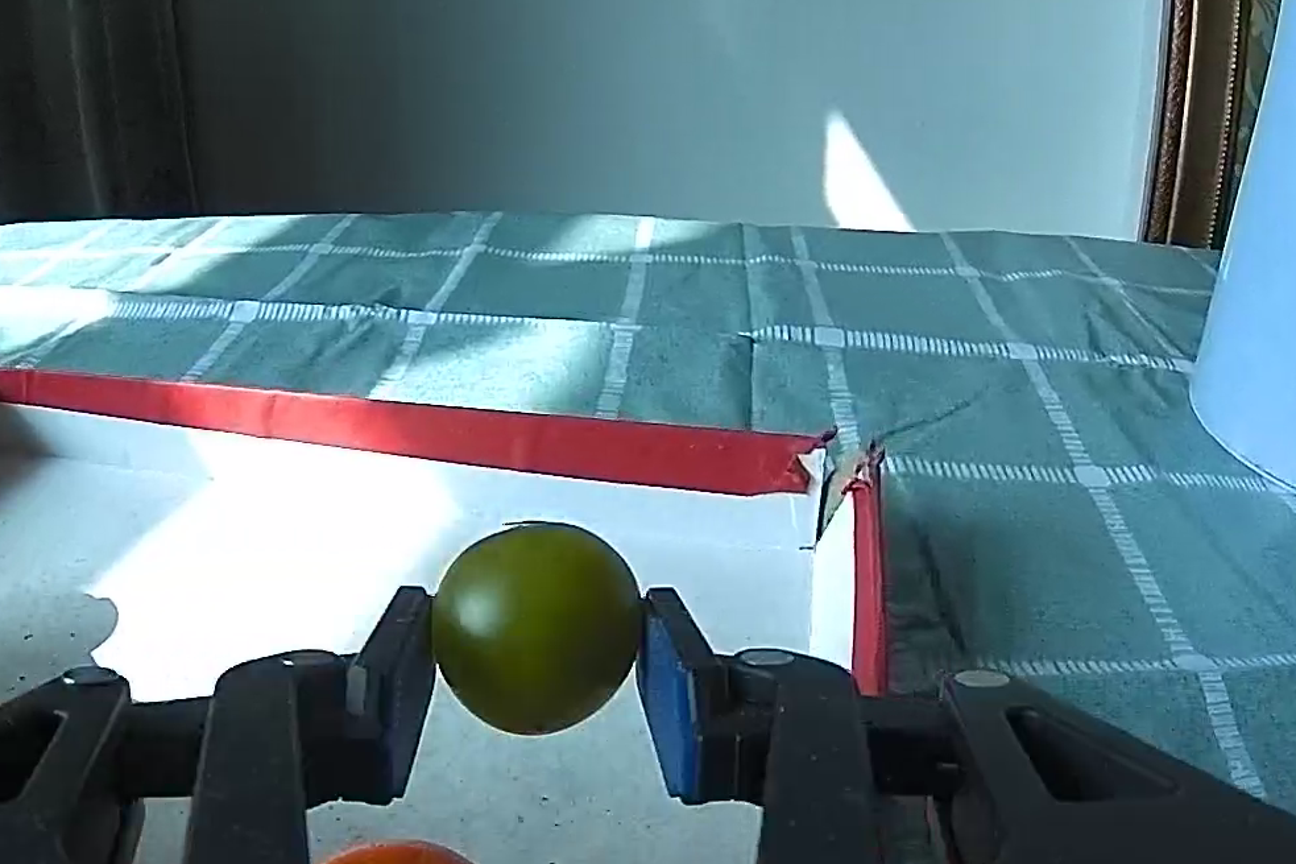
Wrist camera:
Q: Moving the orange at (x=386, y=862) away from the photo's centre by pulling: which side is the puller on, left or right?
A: left
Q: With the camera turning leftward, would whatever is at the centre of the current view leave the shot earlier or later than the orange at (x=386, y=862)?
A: earlier
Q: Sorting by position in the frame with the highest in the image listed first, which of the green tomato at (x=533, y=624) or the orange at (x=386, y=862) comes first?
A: the green tomato
